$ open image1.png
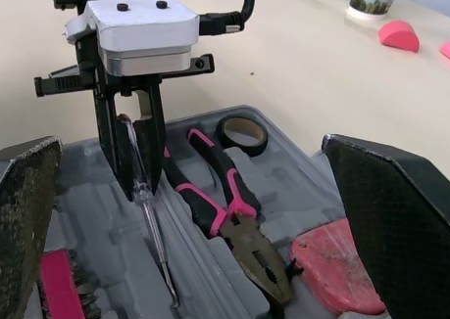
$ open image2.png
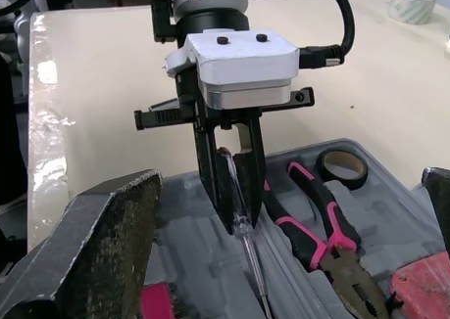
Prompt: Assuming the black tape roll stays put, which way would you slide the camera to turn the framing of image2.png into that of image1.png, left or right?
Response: Right.

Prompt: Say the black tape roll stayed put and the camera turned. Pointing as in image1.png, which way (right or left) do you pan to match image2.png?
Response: Left.

